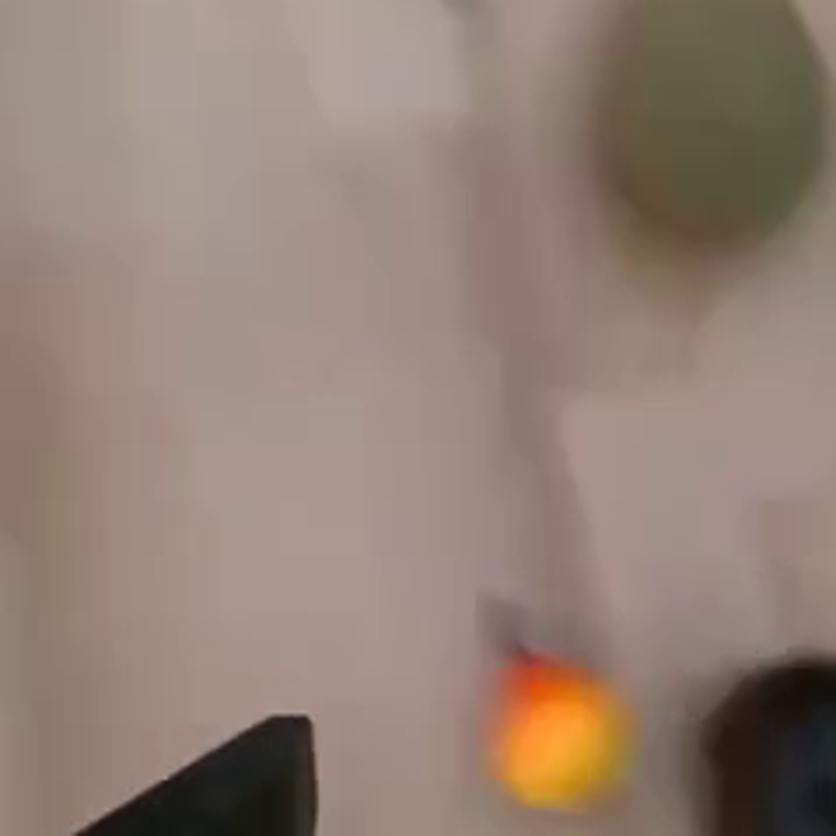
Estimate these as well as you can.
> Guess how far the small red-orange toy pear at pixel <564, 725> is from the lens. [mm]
251mm
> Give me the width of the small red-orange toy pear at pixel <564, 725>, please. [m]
0.029m
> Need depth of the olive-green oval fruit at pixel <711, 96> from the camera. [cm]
26.6cm
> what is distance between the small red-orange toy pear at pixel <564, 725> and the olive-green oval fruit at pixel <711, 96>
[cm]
15.1cm
